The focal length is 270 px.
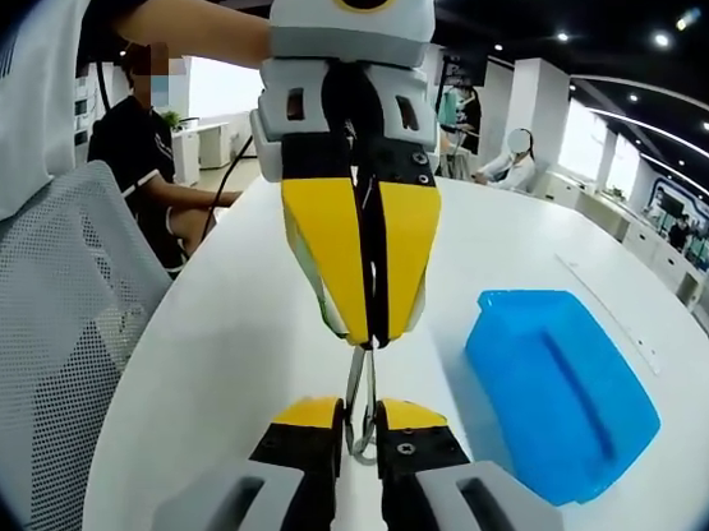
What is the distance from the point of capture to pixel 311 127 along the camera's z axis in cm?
8.6

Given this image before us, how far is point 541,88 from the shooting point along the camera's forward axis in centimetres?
262.4

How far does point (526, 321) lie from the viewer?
206mm

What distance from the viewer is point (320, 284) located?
7.2 cm

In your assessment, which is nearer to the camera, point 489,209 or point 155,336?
point 155,336

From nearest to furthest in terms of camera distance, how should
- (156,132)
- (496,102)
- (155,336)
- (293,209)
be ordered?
(293,209) → (155,336) → (156,132) → (496,102)

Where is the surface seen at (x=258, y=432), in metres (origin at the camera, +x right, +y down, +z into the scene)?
(-0.058, 0.098, 0.131)

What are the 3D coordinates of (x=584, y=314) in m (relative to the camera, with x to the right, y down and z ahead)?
(0.209, 0.042, 0.177)

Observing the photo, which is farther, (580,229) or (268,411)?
(580,229)

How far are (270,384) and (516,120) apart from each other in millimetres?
4689

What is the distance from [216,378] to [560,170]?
5163 millimetres

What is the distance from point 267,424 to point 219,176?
388.4 cm

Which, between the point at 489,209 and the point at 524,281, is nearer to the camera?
the point at 524,281

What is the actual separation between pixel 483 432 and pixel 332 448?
0.129 meters

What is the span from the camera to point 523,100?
117.70 inches

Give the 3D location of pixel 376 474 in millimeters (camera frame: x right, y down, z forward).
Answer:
(11, 116, 117)

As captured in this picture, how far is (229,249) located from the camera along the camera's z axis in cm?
29.9

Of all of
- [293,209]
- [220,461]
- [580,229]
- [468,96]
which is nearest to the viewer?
[293,209]

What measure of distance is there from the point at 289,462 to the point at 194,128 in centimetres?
456.9

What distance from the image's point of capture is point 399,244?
7.7 cm

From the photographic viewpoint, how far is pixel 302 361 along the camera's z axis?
0.595ft

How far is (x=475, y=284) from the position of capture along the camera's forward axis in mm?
288

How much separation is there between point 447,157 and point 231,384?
2493mm
